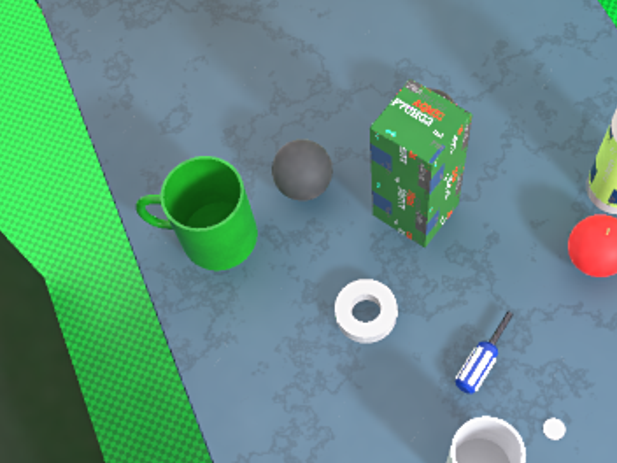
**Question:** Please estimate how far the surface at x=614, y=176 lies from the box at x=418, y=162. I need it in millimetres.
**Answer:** 227 mm

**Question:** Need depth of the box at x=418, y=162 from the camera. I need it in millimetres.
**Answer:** 826 mm

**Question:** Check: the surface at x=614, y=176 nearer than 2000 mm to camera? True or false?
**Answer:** true

